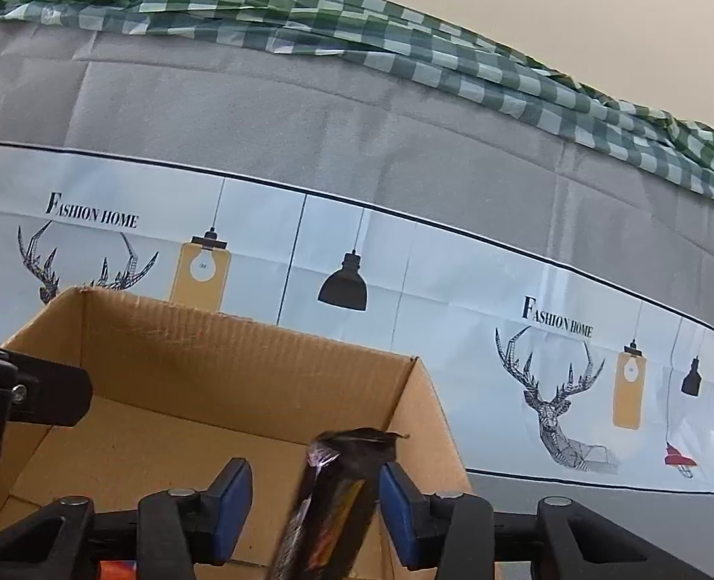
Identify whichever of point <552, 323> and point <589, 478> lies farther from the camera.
point <552, 323>
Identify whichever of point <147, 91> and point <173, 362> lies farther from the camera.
point <147, 91>
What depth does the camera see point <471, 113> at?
59.5 centimeters
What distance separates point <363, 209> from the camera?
57.7 centimeters
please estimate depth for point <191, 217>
54.4 centimeters
